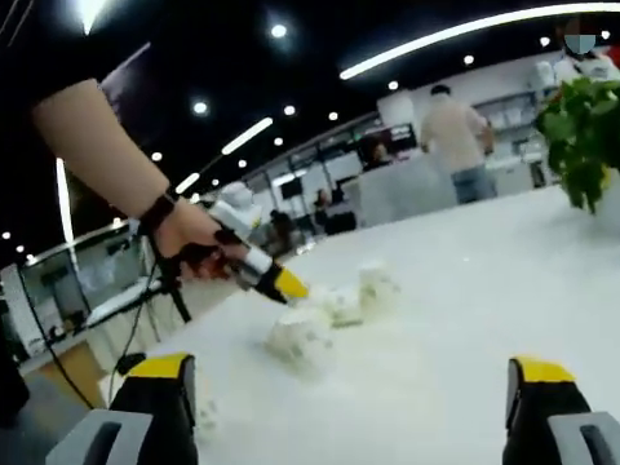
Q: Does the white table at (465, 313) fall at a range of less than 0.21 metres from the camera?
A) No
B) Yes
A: A
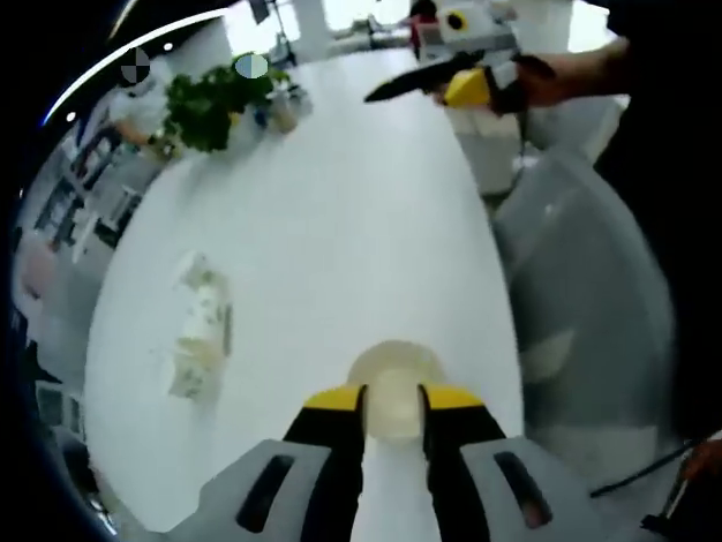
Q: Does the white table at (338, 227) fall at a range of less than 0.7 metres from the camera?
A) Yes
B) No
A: A
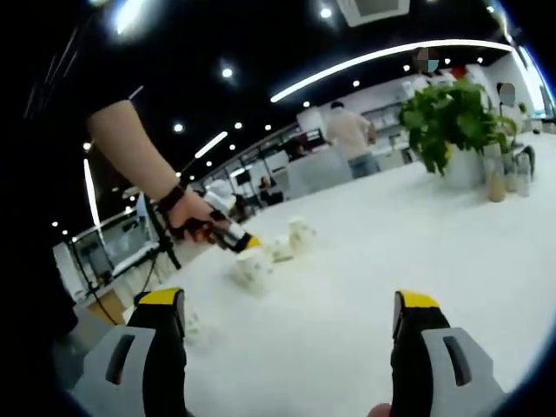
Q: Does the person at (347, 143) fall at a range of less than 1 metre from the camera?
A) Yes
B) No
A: B
